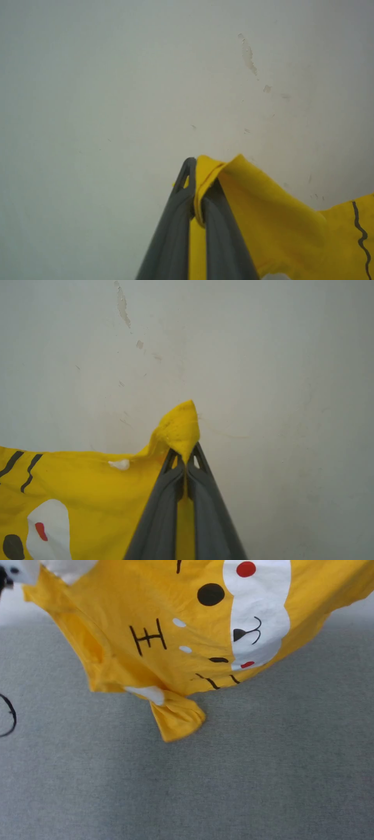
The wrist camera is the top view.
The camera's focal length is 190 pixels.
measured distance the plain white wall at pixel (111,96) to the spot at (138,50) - 0.120 m
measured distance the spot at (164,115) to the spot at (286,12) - 0.344 m
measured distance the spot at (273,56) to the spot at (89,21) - 0.400 m
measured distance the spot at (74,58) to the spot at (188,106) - 0.269 m
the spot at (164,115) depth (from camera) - 0.451 m
